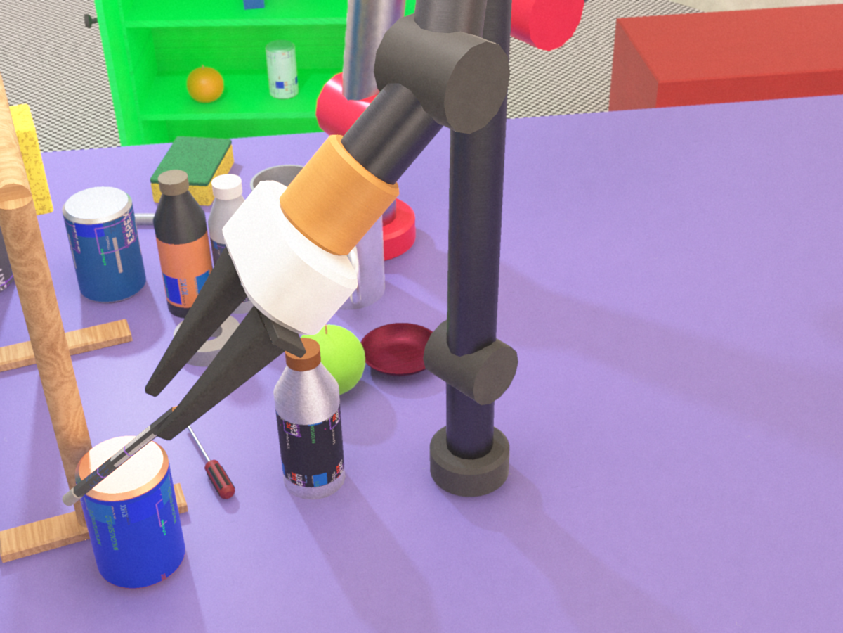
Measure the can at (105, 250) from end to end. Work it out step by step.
True size: about 12.6 cm
Opposite edges: (93, 188), (115, 302)
Size in pixels = sqrt((115 - 93)^2 + (302 - 188)^2) = 116 px
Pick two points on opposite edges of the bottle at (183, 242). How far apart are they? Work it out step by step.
True size: about 5.3 cm
Opposite edges: (158, 247), (208, 239)
Size in pixels = sqrt((208 - 158)^2 + (247 - 239)^2) = 51 px
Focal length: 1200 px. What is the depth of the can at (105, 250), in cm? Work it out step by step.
Distance = focal length * true size / size in pixels = 1200 * 12.6 / 116 = 130.3 cm
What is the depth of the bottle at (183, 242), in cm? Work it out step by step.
Distance = focal length * true size / size in pixels = 1200 * 5.3 / 51 = 124.7 cm
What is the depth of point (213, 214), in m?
1.248
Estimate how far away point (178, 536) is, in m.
0.998
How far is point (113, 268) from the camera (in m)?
1.298
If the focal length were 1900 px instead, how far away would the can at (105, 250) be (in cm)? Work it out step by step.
Distance = focal length * true size / size in pixels = 1900 * 12.6 / 116 = 206.4 cm
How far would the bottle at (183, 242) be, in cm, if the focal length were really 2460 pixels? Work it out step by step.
Distance = focal length * true size / size in pixels = 2460 * 5.3 / 51 = 255.6 cm
